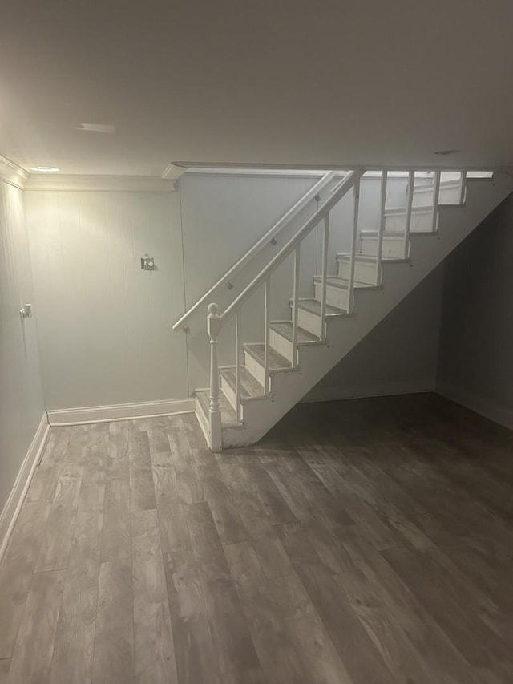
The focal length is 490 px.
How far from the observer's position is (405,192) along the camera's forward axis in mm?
4156

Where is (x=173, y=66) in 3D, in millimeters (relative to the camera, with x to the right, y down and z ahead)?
(-215, -713, 1259)

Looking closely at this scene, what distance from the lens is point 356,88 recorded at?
1471 mm

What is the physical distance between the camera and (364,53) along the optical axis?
1189mm

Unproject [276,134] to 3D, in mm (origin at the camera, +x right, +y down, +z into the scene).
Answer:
(87, -919, 2154)

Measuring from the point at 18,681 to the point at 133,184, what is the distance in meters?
2.96

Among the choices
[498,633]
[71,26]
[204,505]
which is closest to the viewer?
[71,26]

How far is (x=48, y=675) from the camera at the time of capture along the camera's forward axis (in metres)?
1.62

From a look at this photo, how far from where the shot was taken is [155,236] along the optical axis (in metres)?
3.68

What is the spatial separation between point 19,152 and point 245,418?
2.05 meters

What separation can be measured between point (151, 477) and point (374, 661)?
1.67 m

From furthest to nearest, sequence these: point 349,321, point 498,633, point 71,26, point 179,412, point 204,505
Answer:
point 179,412 → point 349,321 → point 204,505 → point 498,633 → point 71,26

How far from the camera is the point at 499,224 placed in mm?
3719

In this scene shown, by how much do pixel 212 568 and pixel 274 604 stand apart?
344 millimetres

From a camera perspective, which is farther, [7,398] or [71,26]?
[7,398]

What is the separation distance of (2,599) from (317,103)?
224 centimetres

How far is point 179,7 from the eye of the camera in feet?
3.05

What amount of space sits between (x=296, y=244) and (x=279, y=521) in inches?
67.1

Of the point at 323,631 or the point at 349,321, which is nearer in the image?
the point at 323,631

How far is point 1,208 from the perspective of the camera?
107 inches

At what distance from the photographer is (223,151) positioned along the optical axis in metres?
2.62

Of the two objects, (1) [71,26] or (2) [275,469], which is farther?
(2) [275,469]

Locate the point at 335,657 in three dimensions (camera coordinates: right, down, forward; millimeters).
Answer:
(272, 1089, 1677)
